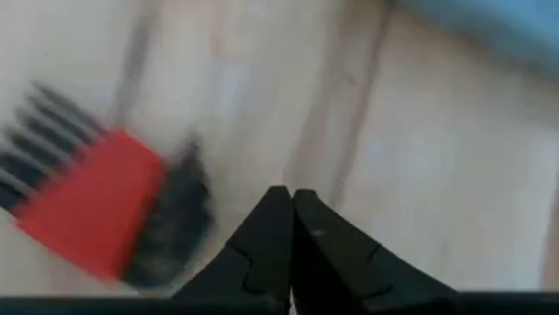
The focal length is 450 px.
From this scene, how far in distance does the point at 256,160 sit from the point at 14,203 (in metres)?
0.062

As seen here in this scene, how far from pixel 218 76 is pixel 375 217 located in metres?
0.061

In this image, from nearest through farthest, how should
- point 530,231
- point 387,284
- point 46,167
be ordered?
1. point 387,284
2. point 46,167
3. point 530,231

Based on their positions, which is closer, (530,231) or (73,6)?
(73,6)

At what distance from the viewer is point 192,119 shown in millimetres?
122

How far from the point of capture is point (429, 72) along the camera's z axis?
0.141 m

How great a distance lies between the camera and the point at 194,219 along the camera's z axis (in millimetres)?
120

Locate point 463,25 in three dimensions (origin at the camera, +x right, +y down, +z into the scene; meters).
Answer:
(0.056, -0.040, 0.140)

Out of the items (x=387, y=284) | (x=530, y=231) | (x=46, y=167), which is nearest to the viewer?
(x=387, y=284)

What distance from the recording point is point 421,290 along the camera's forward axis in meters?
0.062

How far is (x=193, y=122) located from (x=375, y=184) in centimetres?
5.6

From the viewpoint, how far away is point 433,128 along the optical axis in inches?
5.53

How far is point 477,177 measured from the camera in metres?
0.143

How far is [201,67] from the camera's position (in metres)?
0.124

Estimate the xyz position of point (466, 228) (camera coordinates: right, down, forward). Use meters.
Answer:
(0.056, 0.021, 0.142)

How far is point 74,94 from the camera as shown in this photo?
11.5cm

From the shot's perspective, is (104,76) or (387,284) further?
(104,76)

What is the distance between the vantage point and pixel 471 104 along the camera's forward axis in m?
0.144

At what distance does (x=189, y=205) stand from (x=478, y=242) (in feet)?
0.290

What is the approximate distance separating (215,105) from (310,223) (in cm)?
5.3

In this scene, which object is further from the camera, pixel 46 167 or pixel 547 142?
pixel 547 142

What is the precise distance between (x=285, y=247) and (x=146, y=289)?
60 mm

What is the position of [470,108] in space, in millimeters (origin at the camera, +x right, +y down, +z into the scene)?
(59, -15, 144)
